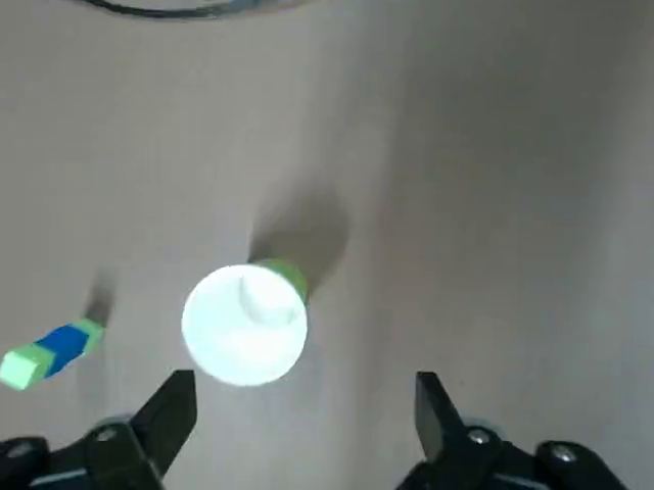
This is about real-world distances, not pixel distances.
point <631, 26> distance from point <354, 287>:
25 cm
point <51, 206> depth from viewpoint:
30 cm
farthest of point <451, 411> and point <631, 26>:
Point <631, 26>
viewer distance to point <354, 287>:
29 cm
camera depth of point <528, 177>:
27 cm
